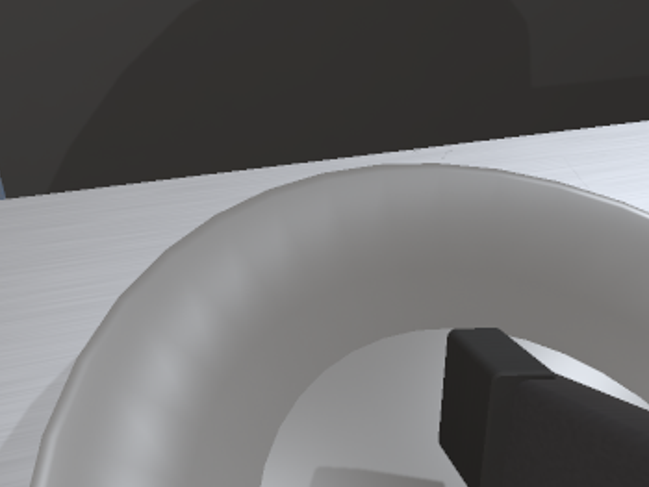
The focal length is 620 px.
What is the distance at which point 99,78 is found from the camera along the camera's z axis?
389mm

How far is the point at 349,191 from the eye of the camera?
164mm

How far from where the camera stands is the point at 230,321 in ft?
0.451

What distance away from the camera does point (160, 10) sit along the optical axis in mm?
373

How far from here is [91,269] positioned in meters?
0.155

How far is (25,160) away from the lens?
1.346 feet

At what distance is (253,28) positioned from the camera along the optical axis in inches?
16.09

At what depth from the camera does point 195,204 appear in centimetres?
17.9
